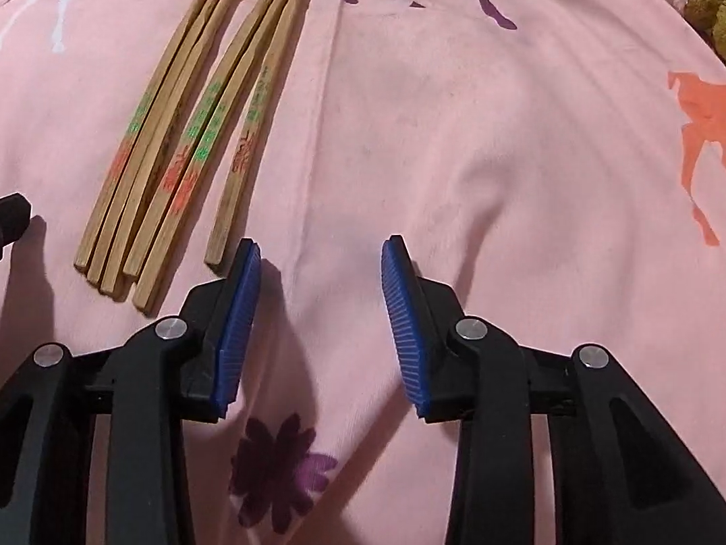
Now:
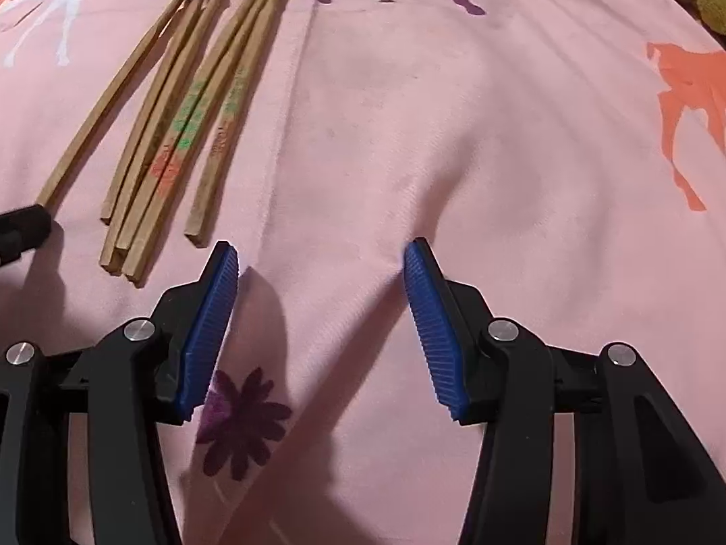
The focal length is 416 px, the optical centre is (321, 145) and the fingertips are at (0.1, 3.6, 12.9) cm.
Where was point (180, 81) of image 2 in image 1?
[193, 80]
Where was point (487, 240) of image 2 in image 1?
[525, 277]
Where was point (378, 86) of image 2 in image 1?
[412, 101]
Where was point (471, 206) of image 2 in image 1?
[510, 241]
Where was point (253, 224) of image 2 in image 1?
[283, 257]
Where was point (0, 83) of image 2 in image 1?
out of view
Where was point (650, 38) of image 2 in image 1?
[671, 66]
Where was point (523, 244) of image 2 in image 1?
[559, 282]
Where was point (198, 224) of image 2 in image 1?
[220, 251]
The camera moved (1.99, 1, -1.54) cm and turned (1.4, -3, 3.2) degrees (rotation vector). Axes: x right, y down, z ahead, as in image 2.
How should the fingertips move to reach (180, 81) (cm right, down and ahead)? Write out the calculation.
Same point in image 1: (193, 80)
Lens distortion: small
Without the rotation = (193, 80) rotated by (-1.4, 3, -3.2) degrees = (214, 98)
Shift in x = 214 - 180 = 34 px
Pixels from centre = 214 - 321 = -107 px
Depth = (focal length * move right - pixels from centre * move ahead) / shift = (416 * 1.99 - (-107) * (-1.54)) / 34 = (827.84 - 164.78) / 34 = 663.06 / 34 = 19.5 cm
Right of the camera: about -7.0 cm
Down from the camera: about -3.1 cm
Offset = (right, down, depth) - fingertips = (-7.0, -3.1, 19.5) - (0.1, 3.6, 12.9) = (-7.1, -6.7, 6.6) cm
If I closed now, would that point be between the fingertips? no
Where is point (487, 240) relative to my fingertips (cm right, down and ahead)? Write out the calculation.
Same point in image 1: (525, 277)
Lens distortion: too large to triangulate
Depth: about 13.3 cm
Right of the camera: about 5.7 cm
Down from the camera: about 3.3 cm
Offset = (right, down, depth) - fingertips = (5.7, 3.3, 13.3) - (0.1, 3.6, 12.9) = (5.6, -0.3, 0.4) cm
If I closed now, would that point be between the fingertips? no
